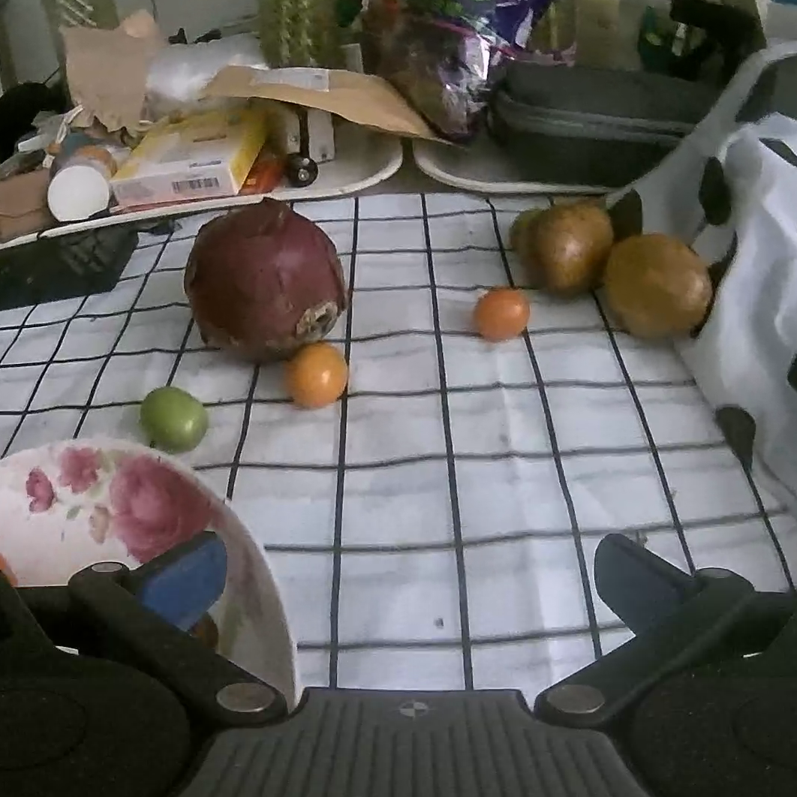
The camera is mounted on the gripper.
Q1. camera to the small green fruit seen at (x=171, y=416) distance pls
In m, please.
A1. 0.235

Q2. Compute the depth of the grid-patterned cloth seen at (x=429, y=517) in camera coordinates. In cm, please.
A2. 22.1

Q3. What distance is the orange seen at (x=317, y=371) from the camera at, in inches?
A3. 9.8

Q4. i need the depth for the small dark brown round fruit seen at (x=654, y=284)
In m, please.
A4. 0.259

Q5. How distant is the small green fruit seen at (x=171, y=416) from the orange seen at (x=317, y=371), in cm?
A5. 6.9

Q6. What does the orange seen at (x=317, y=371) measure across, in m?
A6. 0.029

